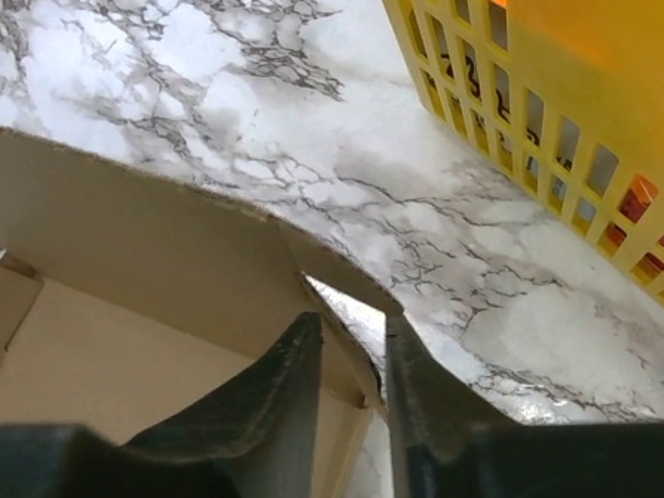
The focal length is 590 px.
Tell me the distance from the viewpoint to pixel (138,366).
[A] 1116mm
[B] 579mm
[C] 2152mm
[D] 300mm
D
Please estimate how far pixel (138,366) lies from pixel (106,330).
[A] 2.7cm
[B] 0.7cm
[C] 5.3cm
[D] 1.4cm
A
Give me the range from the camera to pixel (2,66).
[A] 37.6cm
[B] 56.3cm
A
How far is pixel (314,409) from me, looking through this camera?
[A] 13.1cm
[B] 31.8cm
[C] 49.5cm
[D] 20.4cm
A
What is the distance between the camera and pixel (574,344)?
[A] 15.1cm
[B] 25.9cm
B
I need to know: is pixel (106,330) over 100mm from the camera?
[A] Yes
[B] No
A
